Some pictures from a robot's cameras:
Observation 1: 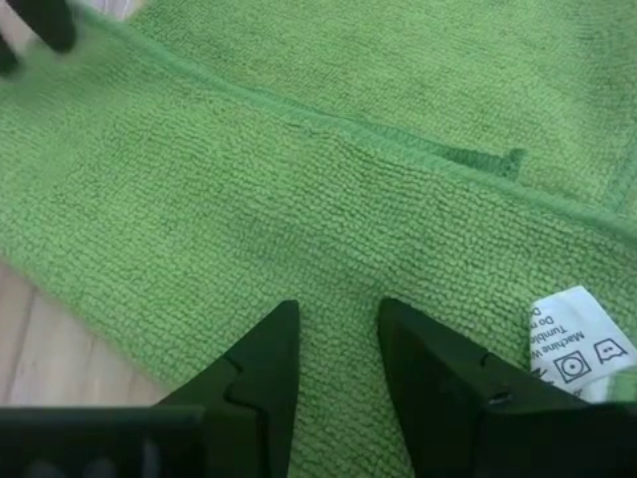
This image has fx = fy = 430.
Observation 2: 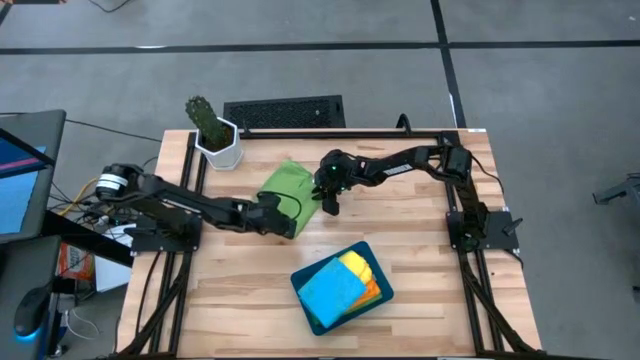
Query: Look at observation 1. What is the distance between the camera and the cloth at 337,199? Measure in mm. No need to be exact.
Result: 126 millimeters
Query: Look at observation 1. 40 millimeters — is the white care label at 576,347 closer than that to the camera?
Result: no
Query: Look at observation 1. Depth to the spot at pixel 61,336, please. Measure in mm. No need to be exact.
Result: 119 millimeters
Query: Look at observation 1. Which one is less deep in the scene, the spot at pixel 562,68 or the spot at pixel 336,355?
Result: the spot at pixel 336,355
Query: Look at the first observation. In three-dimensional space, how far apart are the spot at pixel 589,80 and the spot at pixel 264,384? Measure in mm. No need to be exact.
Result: 139 millimeters
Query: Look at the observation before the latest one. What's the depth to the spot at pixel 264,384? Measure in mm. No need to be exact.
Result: 63 millimeters
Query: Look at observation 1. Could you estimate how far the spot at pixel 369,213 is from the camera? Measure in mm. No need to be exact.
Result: 124 millimeters
